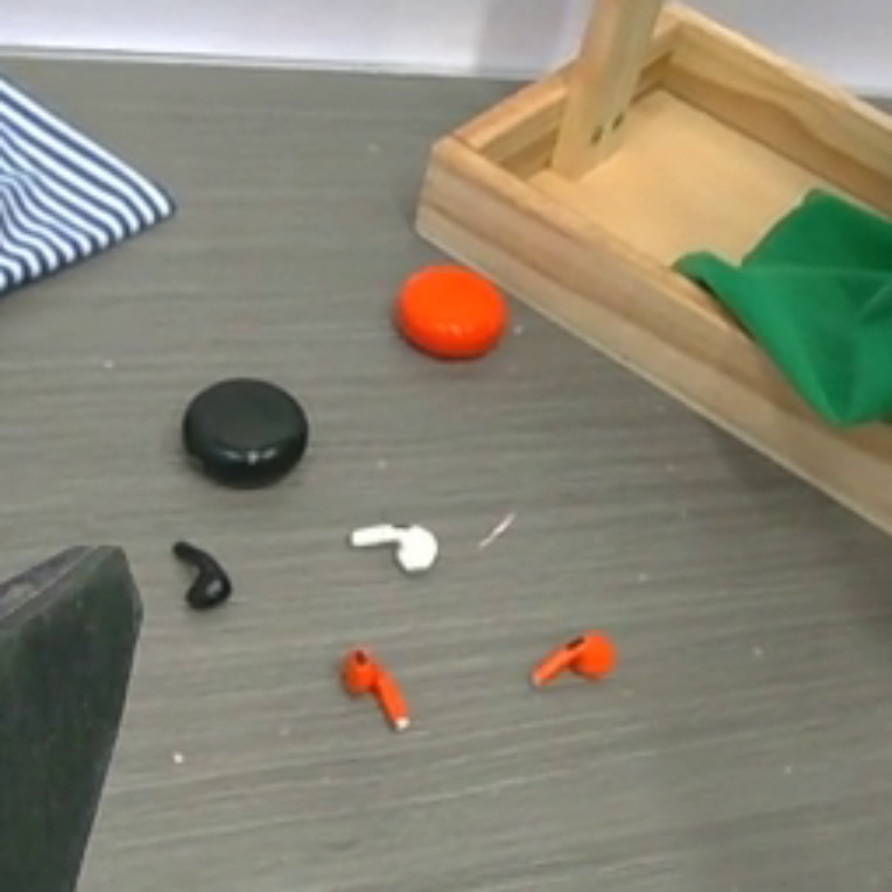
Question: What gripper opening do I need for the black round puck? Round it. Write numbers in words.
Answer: five centimetres

